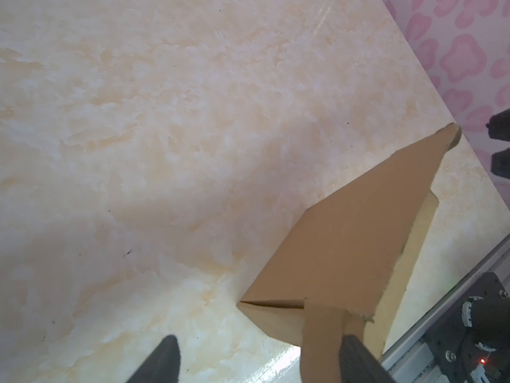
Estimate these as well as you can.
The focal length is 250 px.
Operator: How far forward along the gripper's pointing direction does the cardboard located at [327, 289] sit relative to the gripper's fingertips?
Robot: 4.7 centimetres.
Operator: Figure out whether the cardboard lies left or right of the hand.
Robot: Right.
